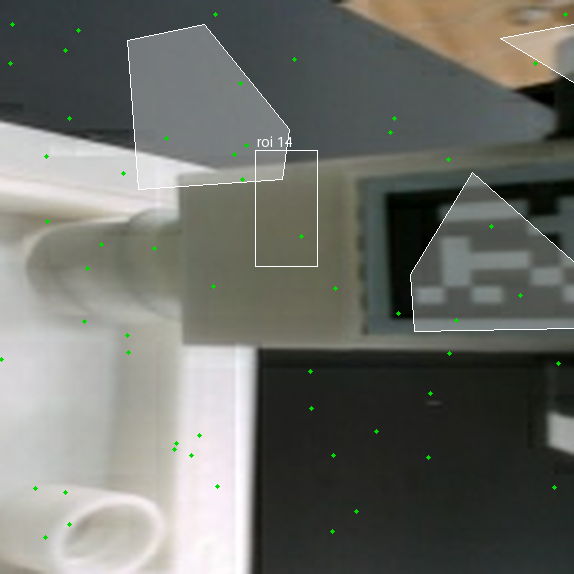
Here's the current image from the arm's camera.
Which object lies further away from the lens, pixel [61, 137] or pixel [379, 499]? Pixel [379, 499].
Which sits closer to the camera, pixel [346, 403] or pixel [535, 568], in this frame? Pixel [346, 403].
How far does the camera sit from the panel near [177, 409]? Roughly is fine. 23 centimetres.
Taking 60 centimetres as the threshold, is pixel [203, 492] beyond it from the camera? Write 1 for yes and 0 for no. 0
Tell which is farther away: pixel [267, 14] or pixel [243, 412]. Pixel [267, 14].
